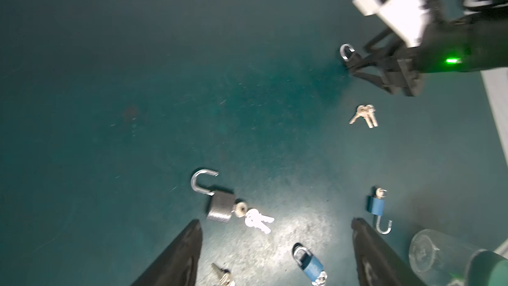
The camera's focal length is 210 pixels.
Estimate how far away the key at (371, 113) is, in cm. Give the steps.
Actual span ≈ 3.9 cm
Edges: (368, 104), (375, 126)
Span in the image = sqrt((375 - 368)^2 + (126 - 104)^2) = 23 px
Distance = focal length * actual span / span in the image = 210 * 3.9 / 23 = 35.6 cm
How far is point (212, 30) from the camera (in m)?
0.293
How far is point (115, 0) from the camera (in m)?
0.257
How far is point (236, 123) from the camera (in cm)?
29.0
